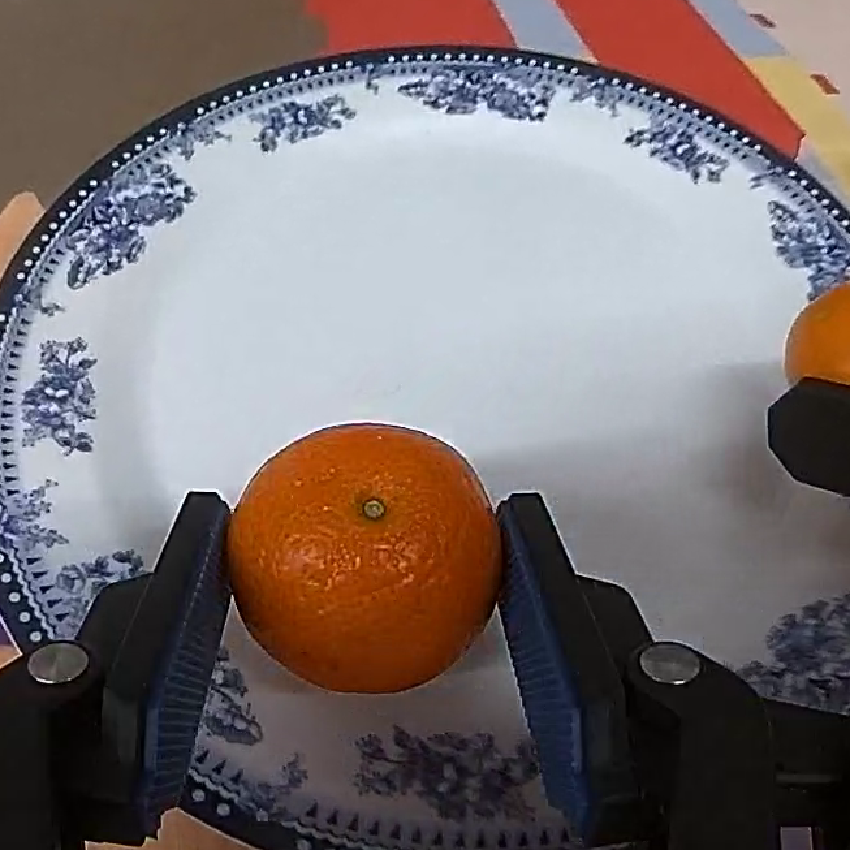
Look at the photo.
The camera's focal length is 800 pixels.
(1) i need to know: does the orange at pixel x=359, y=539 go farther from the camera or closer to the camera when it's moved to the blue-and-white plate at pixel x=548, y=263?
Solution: Farther.
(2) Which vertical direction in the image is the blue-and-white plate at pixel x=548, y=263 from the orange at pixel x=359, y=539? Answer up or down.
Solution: Up.
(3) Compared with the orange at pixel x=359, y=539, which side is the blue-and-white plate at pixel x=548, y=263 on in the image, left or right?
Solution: Right.
